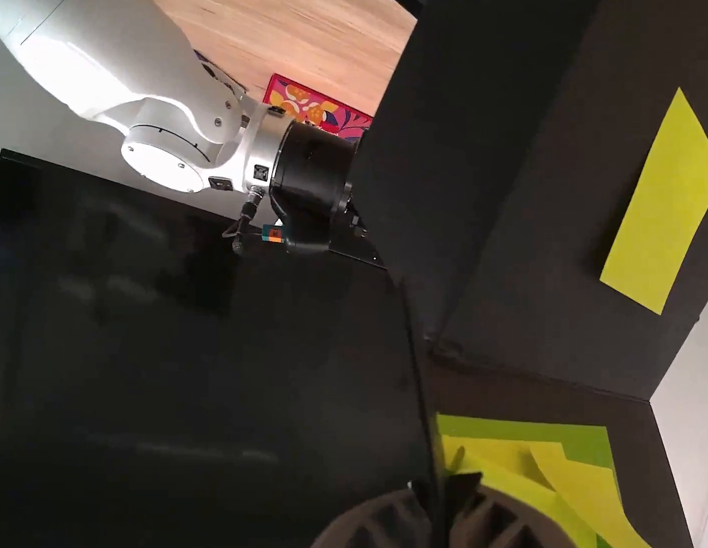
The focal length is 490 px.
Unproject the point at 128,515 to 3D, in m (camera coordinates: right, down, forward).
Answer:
(-0.537, 0.545, 1.089)

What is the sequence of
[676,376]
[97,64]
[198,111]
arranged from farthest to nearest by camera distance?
[676,376]
[198,111]
[97,64]

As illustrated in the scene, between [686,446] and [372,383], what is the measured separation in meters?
1.788

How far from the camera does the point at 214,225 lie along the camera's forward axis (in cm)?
116.8

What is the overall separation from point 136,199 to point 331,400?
25.58 inches

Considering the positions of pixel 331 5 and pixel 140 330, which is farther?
pixel 140 330

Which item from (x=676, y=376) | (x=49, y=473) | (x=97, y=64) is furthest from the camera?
(x=676, y=376)

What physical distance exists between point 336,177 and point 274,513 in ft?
3.464

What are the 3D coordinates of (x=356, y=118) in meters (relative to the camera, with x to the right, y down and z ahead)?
(0.001, -0.271, 0.870)

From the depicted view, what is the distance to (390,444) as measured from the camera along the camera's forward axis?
1315 mm

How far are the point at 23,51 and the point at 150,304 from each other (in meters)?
0.833

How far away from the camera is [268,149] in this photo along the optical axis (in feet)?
1.421

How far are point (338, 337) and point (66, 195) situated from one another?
2.233 feet

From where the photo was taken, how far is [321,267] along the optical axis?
4.115 feet

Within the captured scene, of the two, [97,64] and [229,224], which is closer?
[97,64]

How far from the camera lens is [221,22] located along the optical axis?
2.357 ft

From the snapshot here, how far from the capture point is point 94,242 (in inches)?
42.48

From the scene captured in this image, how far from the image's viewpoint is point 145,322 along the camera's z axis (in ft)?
3.657

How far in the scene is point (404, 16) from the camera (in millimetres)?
576

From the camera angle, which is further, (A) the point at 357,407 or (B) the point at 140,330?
(A) the point at 357,407

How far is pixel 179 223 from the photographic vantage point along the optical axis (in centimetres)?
114.3

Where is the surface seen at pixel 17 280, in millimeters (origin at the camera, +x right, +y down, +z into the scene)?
(-701, 2, 1021)

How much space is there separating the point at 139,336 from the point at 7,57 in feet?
2.290
